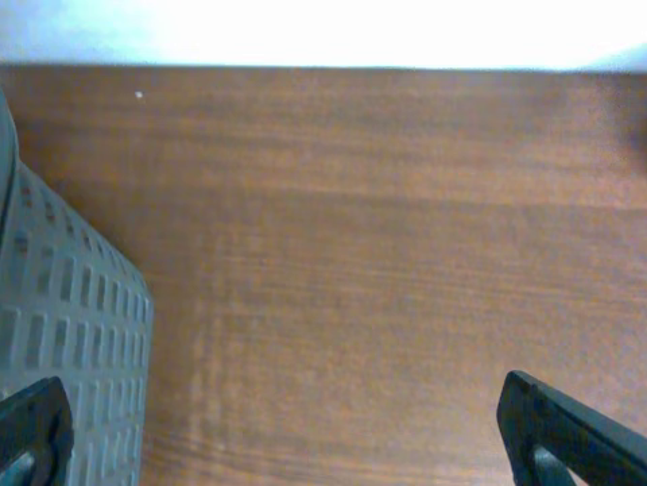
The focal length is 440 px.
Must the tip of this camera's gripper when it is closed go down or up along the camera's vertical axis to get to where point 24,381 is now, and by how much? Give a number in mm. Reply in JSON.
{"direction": "down", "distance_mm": 32}

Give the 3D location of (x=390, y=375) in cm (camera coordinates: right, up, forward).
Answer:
(6.0, -12.1, 40.3)

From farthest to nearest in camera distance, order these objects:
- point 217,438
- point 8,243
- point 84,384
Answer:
point 217,438
point 84,384
point 8,243

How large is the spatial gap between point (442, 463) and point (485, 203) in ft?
0.802

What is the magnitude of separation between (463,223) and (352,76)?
202mm

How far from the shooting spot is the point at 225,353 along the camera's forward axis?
412 mm

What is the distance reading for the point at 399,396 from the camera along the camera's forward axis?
39.8 cm

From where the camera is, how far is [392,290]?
0.425 meters

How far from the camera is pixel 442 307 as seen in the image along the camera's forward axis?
42.0cm

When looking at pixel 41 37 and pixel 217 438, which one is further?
pixel 41 37

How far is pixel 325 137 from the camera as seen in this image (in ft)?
1.547

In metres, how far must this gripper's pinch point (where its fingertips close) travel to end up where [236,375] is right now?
0.332

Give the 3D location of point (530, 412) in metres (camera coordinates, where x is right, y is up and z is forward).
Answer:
(0.039, -0.032, 0.086)

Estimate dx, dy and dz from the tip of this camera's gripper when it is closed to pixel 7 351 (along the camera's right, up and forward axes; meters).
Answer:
(-0.133, -0.015, 0.089)

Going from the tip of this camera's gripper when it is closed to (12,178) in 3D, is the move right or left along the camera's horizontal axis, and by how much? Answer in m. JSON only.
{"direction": "left", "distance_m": 0.120}

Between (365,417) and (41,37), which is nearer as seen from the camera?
(365,417)

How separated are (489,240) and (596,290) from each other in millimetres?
102

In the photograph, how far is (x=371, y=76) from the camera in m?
0.490

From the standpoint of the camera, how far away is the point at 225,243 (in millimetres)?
442

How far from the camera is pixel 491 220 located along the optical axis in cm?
44.2

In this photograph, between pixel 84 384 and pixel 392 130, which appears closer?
pixel 84 384

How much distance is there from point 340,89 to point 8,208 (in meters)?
0.384

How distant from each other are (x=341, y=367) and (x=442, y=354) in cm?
9.3

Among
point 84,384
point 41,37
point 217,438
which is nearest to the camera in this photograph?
point 84,384

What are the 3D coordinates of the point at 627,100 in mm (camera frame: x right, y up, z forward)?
(311, 146, 472)

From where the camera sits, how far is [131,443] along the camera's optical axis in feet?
1.193

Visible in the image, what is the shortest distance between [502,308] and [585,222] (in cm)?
12.0
